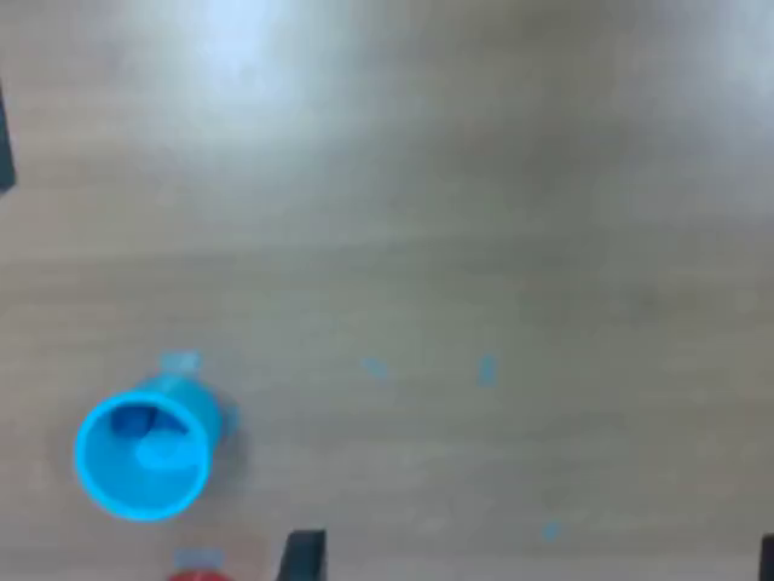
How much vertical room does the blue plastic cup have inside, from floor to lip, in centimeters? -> 7.1 centimetres
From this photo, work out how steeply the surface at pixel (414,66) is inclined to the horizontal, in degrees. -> 0°
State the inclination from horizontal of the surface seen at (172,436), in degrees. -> 1°
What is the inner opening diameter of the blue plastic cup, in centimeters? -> 9.0 centimetres
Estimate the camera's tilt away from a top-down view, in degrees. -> 13°
